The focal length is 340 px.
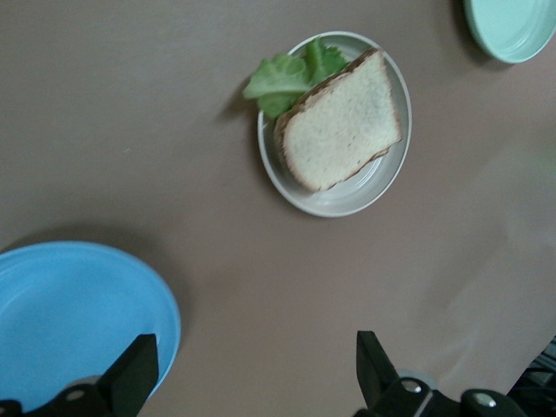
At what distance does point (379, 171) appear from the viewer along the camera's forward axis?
421mm

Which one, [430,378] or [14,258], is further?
[430,378]

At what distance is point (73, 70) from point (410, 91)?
37.6 cm

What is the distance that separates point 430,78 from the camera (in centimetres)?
44.1

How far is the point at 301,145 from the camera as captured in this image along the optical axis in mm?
333

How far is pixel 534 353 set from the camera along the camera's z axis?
2.285 feet

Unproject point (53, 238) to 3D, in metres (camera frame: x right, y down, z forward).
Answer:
(-0.205, 0.024, 0.301)

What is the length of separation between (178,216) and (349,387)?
1.182 ft

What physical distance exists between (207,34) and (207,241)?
0.207 m

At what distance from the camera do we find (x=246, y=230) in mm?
378

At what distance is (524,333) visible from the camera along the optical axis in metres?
0.665

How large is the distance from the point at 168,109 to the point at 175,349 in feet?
0.798

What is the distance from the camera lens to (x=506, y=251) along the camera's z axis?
1.923 ft

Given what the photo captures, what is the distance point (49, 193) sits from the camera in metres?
0.293

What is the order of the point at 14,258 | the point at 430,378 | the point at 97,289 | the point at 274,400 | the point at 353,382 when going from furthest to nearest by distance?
the point at 430,378, the point at 353,382, the point at 274,400, the point at 97,289, the point at 14,258

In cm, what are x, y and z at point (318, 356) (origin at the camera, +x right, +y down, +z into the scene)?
(5.1, 19.7, 45.8)

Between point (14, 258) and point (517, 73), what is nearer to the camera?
point (14, 258)

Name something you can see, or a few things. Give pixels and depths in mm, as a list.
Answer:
- lettuce (288, 76): 326 mm
- shallow round plate (335, 201): 403 mm
- sandwich (340, 121): 343 mm
